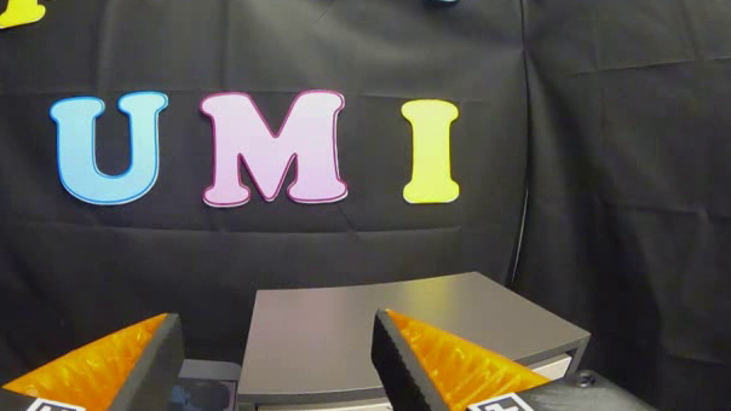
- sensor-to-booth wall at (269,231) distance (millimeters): 956
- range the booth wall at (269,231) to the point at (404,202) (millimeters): 358
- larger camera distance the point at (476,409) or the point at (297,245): point at (297,245)
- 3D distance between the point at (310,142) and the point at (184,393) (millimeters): 709
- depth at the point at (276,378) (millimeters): 349
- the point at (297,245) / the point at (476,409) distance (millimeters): 918
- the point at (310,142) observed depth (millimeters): 962
